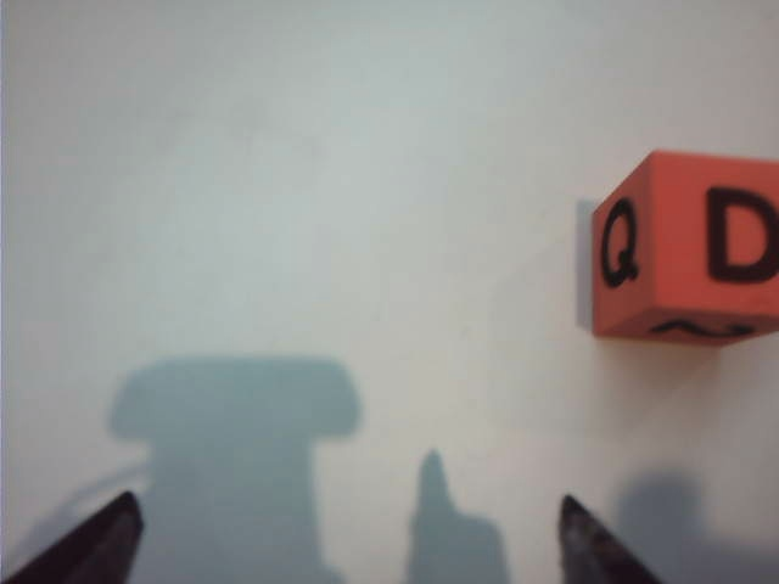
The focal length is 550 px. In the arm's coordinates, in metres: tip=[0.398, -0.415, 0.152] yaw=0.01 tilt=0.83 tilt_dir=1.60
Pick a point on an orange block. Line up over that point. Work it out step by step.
Orange block: pixel (682, 260)
Spot straight below the gripper: (377, 496)
Error right in the image: about 0.094 m
Error up in the image: about 0.071 m
Image right, in the arm's axes = (cos(yaw), sin(yaw)) = (cos(0.01), sin(0.01)) = (1.000, 0.010)
Image up, in the arm's axes = (-sin(yaw), cos(yaw)) = (-0.010, 1.000)
Move = error right * image right + error up * image up = 0.094 * (1.000, 0.010) + 0.071 * (-0.010, 1.000) = (0.093, 0.072) m
Goal = tip + move = (0.398, -0.415) + (0.093, 0.072) = (0.491, -0.343) m
Length of the move = sqrt(0.093^2 + 0.072^2) = 0.118 m
Lined up to begin with (within 0.02 m)? 0.118 >= 0.02, so no
